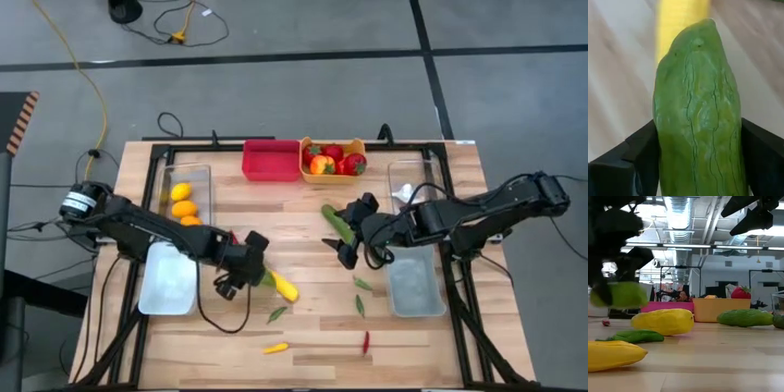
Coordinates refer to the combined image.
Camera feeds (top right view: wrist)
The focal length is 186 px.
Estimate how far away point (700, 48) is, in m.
0.082
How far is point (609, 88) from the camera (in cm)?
17.3
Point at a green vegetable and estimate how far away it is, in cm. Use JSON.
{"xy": [698, 111], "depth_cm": 7.6}
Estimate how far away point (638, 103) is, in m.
0.166
